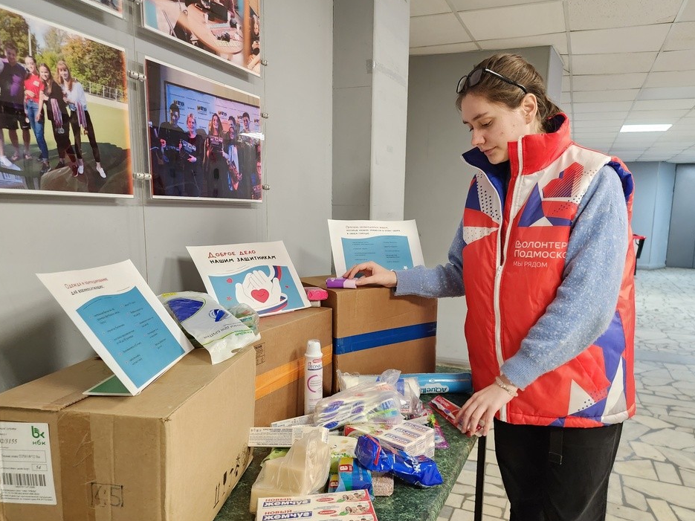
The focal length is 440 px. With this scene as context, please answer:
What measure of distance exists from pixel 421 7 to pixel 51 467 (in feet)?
10.0

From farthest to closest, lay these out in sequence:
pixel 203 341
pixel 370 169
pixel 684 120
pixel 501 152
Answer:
pixel 684 120 > pixel 370 169 > pixel 501 152 > pixel 203 341

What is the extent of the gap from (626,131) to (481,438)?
23.8 feet

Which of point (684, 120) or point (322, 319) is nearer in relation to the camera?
point (322, 319)

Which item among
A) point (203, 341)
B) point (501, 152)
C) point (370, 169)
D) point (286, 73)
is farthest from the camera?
point (370, 169)

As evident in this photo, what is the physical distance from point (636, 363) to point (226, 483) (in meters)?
4.19

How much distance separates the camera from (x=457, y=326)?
385cm

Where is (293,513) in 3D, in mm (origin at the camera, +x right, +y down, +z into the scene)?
(-83, 390, 684)

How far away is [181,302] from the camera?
2.97ft

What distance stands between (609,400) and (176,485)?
91cm

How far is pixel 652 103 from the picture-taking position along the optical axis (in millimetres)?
5073

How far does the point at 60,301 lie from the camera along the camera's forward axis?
2.07 feet

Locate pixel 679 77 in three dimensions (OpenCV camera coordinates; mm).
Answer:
(3052, -1685, 4091)

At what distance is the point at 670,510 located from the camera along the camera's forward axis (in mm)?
2009

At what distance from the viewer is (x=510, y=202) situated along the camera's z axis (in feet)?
3.47

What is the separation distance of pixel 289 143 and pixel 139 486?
128 centimetres

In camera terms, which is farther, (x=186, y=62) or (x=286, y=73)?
(x=286, y=73)

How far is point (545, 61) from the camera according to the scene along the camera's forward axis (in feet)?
11.2

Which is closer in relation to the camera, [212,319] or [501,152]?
[212,319]

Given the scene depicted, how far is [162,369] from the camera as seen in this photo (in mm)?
716

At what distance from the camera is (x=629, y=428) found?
277 cm

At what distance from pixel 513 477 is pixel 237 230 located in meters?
1.06

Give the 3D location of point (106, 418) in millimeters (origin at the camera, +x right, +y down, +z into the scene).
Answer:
(-316, 208, 581)
